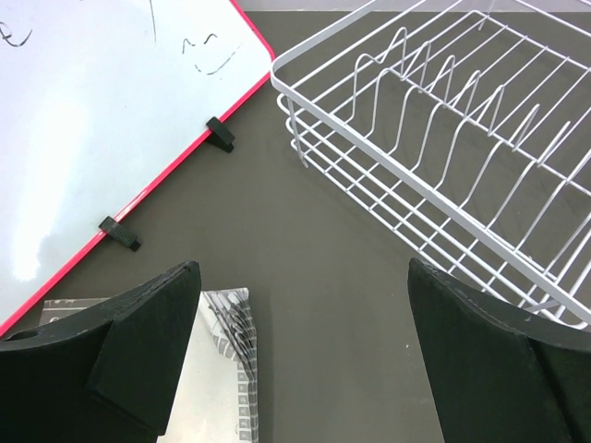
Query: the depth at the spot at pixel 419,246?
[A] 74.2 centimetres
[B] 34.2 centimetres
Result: B
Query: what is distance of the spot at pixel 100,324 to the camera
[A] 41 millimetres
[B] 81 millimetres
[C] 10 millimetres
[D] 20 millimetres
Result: B
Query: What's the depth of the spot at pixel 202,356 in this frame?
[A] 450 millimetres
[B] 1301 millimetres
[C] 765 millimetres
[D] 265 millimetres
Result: D
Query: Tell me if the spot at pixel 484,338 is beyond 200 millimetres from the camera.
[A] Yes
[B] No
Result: B
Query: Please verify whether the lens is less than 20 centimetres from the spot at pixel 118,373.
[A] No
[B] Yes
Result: B
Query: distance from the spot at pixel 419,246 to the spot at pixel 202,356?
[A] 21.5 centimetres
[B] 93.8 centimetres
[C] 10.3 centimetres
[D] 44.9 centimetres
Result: A
